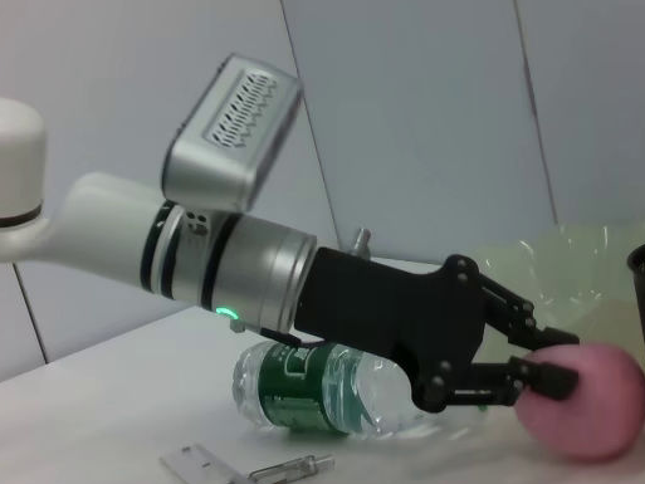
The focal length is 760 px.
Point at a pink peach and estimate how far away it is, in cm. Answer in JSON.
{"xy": [585, 400], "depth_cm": 39.3}
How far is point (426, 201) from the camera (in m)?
0.845
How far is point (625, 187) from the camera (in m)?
0.617
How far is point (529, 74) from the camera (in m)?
0.665
